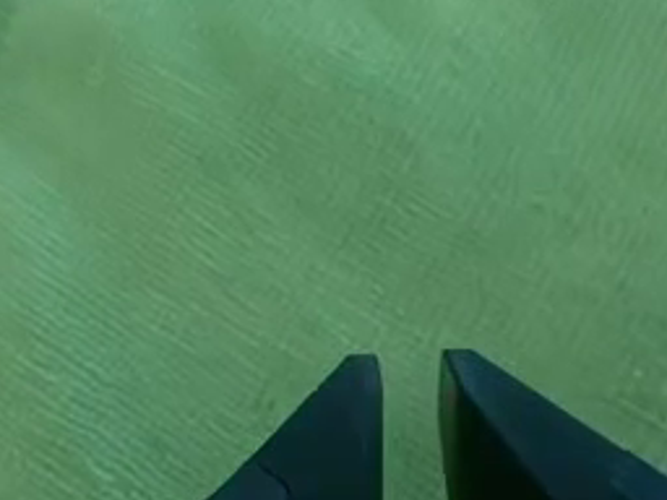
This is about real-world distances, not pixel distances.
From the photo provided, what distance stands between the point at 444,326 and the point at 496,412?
0.155ft

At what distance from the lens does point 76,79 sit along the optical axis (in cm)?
15.3

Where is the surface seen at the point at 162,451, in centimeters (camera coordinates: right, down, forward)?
(-2.7, 3.2, 13.4)

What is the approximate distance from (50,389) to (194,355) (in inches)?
0.99

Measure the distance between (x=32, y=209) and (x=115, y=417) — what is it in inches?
1.59

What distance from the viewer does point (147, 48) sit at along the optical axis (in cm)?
15.2

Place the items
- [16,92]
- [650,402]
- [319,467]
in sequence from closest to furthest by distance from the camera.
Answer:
[319,467]
[650,402]
[16,92]

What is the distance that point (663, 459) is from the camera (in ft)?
0.403

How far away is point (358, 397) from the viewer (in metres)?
0.090

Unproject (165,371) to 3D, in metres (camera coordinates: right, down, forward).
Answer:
(-0.027, 0.020, 0.137)

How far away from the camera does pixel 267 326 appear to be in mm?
136

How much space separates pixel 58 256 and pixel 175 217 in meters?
0.022

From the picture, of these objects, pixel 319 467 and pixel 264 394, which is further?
pixel 264 394

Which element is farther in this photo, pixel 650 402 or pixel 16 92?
pixel 16 92

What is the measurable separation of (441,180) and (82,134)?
2.54 inches

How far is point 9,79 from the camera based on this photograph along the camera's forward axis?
0.155 meters

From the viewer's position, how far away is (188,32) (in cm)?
15.2

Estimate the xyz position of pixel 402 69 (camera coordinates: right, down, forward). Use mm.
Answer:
(12, -31, 144)

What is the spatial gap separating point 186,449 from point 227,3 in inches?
3.09

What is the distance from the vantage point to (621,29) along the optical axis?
0.141m

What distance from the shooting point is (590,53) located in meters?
0.140

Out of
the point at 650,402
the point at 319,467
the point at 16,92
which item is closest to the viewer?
the point at 319,467
